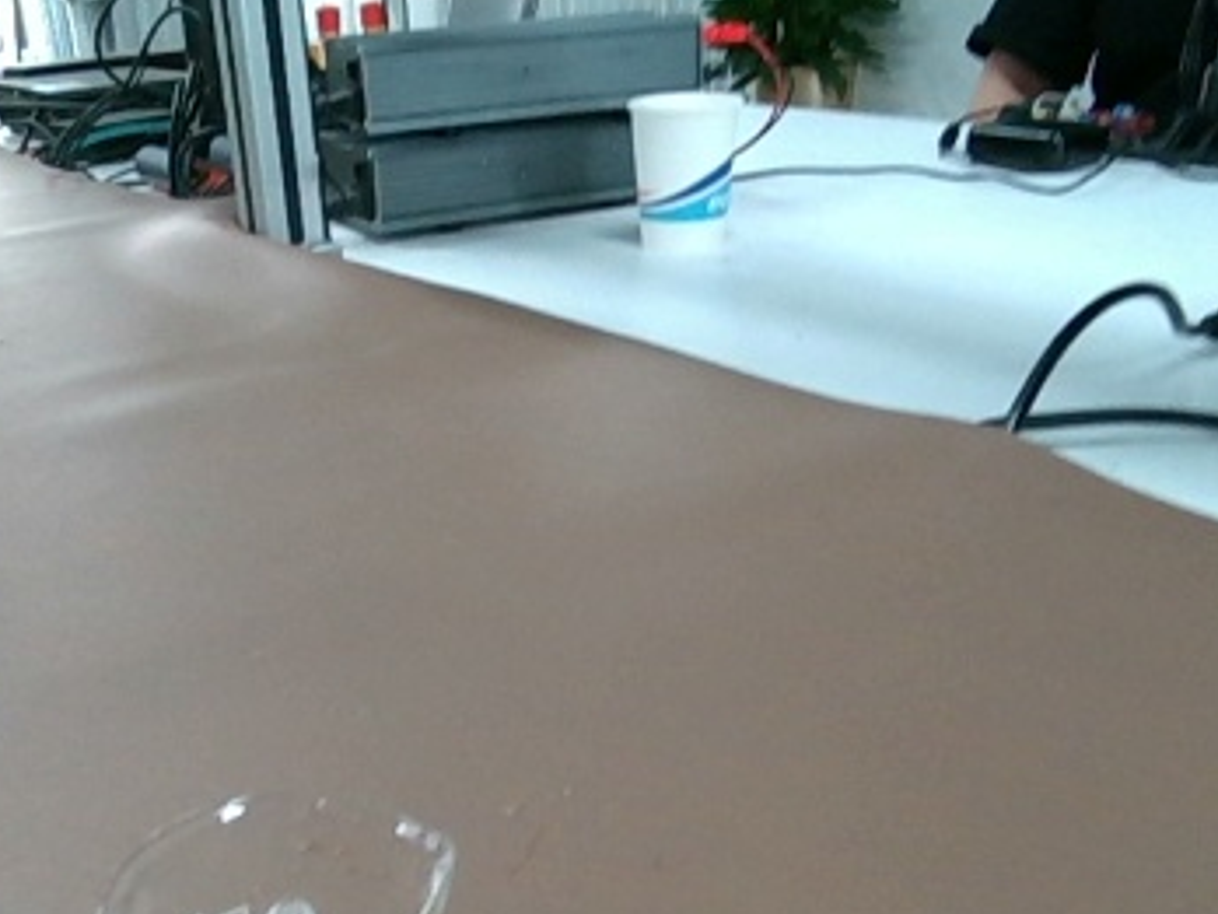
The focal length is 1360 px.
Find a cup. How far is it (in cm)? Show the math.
Pixel: (680, 131)
Edge pixels: (686, 92), (686, 250)
Size in the image = 250 - 92 = 158 px
Physical size ≈ 8.9 cm
Depth = focal length · physical size / size in the image = 1360 · 8.9 / 158 = 76.6 cm
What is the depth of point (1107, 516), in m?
0.421
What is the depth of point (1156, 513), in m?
0.422
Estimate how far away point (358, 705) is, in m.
0.348
